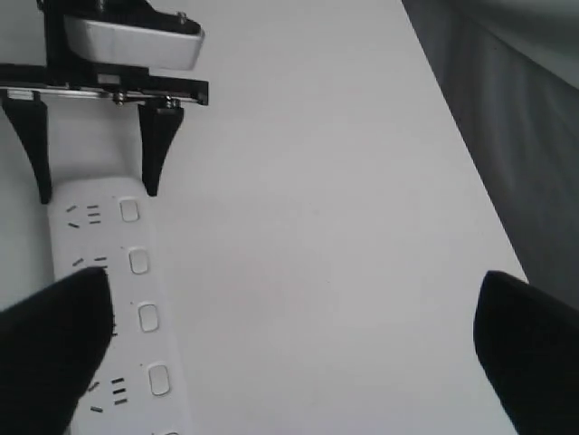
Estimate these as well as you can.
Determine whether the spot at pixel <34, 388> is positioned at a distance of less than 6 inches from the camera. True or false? true
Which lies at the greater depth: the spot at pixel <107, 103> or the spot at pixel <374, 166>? the spot at pixel <374, 166>
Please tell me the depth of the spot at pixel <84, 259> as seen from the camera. 12.6 inches
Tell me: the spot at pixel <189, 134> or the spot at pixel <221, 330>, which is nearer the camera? the spot at pixel <221, 330>
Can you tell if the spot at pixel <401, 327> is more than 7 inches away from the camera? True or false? true
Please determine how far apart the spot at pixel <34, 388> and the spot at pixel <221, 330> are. 10.9 inches
